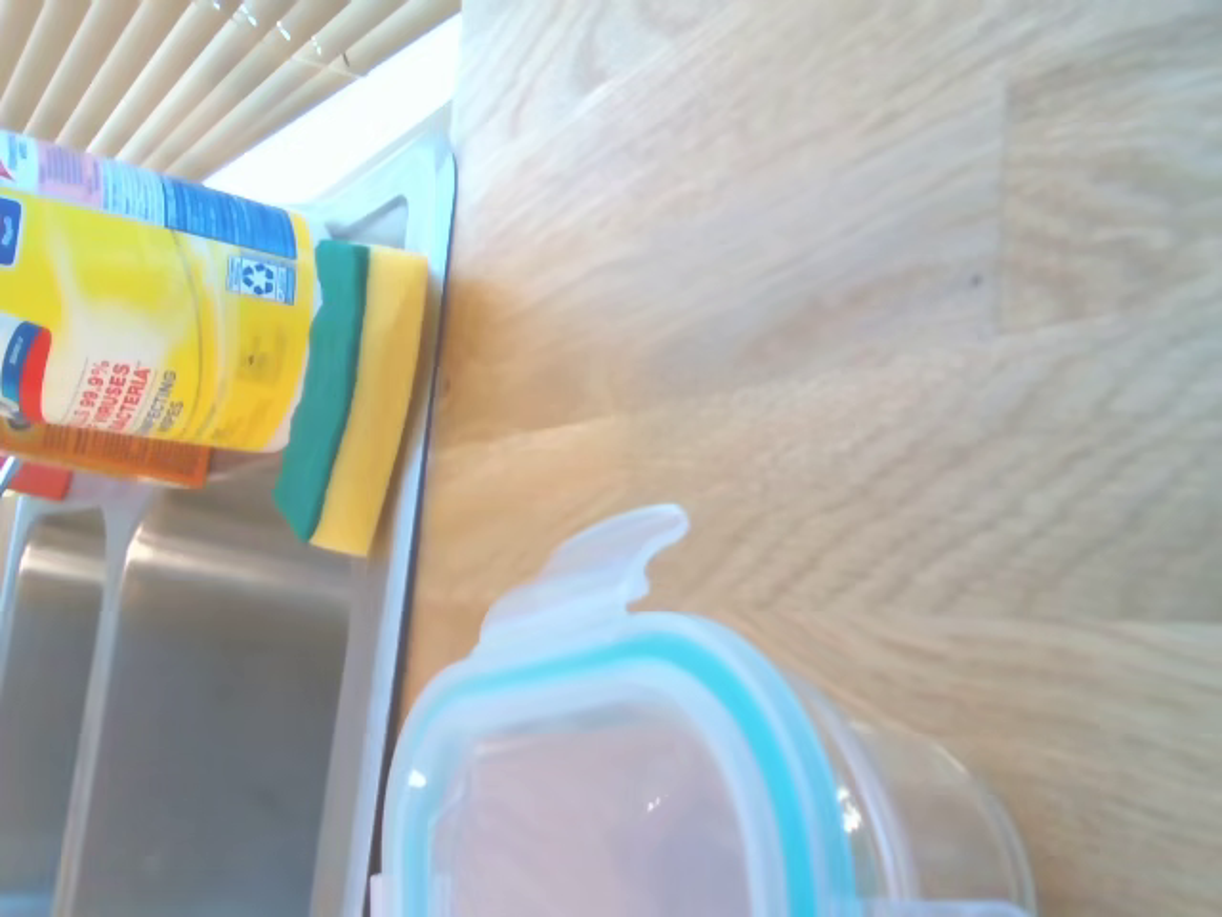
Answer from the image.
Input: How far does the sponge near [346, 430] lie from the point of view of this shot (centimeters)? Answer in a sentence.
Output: The sponge near [346, 430] has a depth from the camera of 40.3 centimeters.
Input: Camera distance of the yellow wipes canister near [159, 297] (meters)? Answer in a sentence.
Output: In camera coordinates, the yellow wipes canister near [159, 297] has a depth of 0.453 meters.
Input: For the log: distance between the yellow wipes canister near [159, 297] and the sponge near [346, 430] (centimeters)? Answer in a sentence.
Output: The 3D distance between the yellow wipes canister near [159, 297] and the sponge near [346, 430] comes to 11.2 centimeters.
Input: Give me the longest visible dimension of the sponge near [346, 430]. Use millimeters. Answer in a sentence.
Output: The overall length of the sponge near [346, 430] works out to 106 millimeters.
